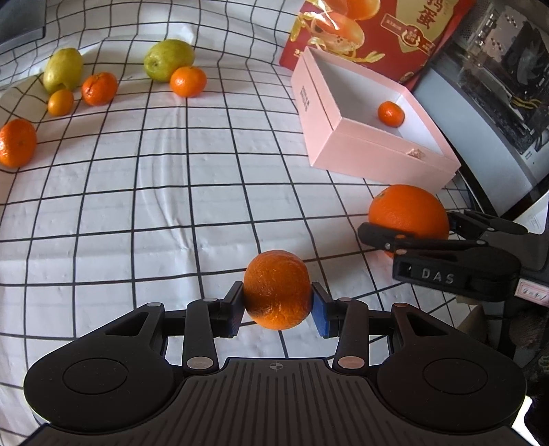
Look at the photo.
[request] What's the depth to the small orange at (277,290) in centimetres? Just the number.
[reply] 12.4
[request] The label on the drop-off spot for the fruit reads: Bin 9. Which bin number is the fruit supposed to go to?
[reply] The fruit should go to bin 9.
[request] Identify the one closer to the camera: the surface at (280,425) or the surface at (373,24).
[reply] surface at (280,425)
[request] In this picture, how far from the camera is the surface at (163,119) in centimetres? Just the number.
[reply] 23.7
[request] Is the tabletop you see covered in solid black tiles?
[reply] No, it's white with dark lines.
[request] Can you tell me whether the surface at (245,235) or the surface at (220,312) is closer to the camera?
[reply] surface at (220,312)
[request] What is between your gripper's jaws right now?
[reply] a round orange fruit
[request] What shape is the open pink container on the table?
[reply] It is a rectangular box.
